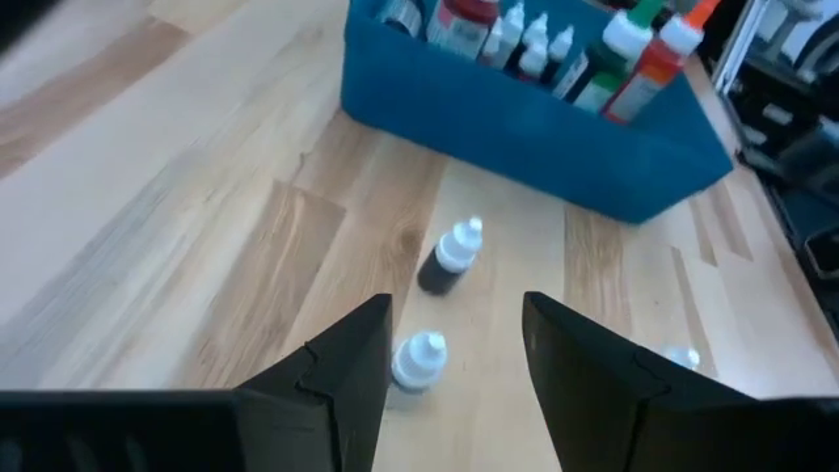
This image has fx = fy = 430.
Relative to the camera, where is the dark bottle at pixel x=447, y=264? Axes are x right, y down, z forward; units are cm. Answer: 1.2, 1.1, 19.6
